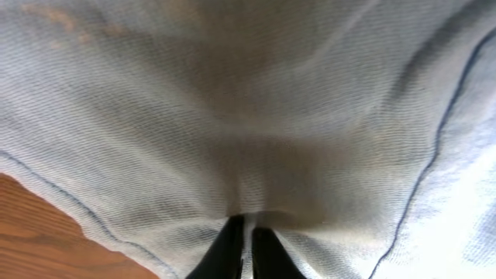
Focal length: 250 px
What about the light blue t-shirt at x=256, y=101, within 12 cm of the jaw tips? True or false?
true
